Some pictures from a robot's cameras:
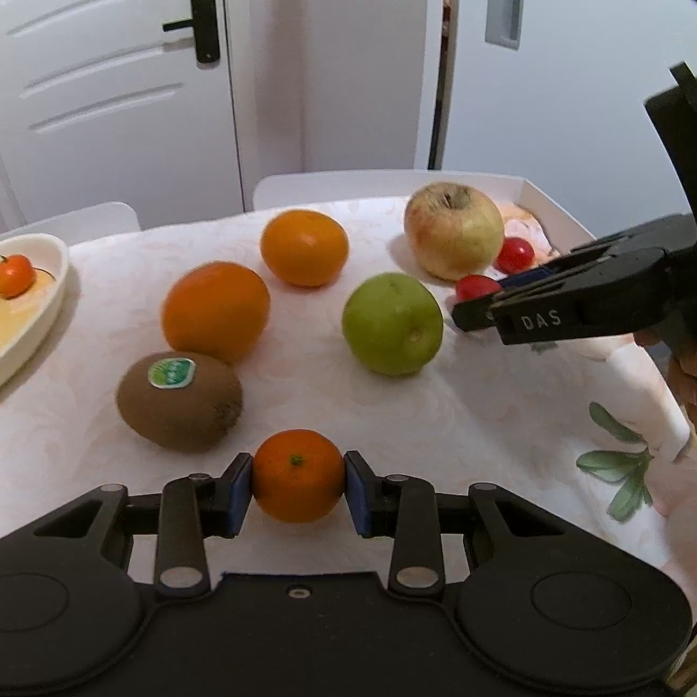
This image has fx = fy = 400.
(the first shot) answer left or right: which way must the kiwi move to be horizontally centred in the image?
right
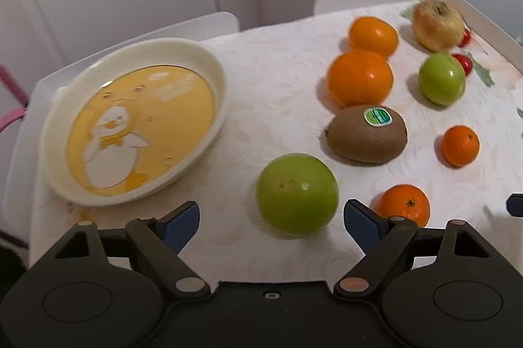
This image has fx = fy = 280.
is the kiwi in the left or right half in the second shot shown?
right
